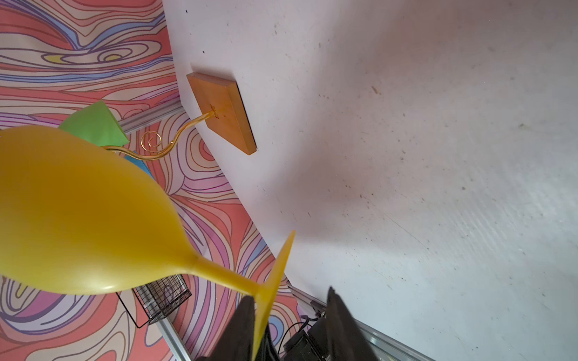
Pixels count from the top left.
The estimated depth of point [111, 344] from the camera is 671mm.
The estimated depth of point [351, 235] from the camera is 314mm.
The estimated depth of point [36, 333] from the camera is 625mm.
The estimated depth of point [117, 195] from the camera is 120mm.
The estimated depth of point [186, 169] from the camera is 830mm.
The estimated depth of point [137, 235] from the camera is 121mm.
